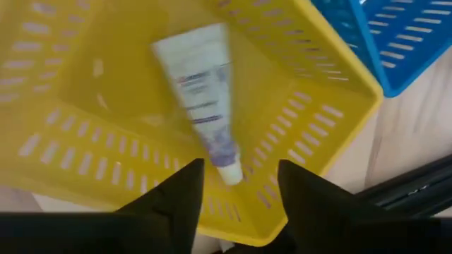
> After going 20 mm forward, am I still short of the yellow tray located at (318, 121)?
yes
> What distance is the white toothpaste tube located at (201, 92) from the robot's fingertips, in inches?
1.9
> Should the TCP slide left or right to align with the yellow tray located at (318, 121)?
right
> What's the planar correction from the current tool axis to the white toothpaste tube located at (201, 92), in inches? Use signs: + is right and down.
-0.9, -1.2
